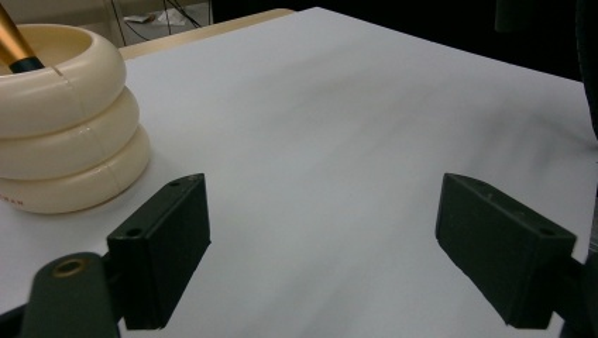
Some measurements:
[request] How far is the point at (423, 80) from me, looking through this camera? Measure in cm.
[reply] 41.8 cm, roughly.
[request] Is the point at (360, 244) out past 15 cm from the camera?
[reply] Yes
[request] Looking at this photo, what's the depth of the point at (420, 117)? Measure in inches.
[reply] 13.7 in or so.
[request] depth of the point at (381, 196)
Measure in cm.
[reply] Maybe 25.0 cm.
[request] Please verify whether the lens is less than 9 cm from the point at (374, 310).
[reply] No
